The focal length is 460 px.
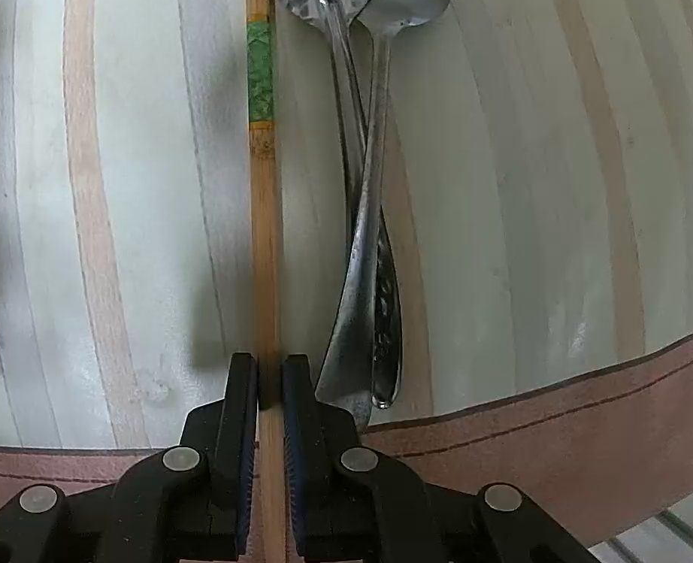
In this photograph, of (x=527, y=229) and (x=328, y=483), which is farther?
(x=527, y=229)

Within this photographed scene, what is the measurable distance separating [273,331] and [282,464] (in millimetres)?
36

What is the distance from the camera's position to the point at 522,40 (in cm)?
11.0

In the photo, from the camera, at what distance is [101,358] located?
0.106 m

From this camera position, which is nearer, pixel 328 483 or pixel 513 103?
pixel 328 483

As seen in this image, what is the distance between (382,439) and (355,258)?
0.160 feet

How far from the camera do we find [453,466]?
4.60 inches

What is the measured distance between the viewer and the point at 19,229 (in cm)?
10.1

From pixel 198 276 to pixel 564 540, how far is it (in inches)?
3.75

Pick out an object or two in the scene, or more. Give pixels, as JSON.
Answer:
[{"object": "green band", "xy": [260, 71]}]

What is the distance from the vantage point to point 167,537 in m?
0.059

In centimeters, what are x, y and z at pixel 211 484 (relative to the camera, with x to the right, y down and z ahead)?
(-2.2, 3.6, 7.3)

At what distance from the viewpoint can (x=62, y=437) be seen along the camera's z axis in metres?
0.107

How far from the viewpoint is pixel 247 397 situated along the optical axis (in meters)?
0.097

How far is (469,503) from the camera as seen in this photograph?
73 mm

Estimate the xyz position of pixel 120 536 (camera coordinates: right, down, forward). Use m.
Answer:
(-0.030, 0.037, 0.053)
